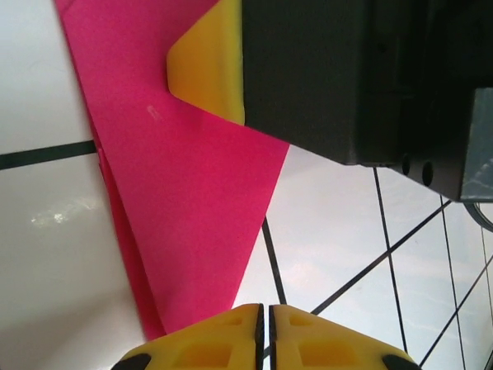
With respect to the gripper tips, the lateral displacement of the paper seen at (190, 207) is 2.8 cm left.
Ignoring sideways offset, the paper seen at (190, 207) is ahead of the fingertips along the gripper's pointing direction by 3.8 cm.
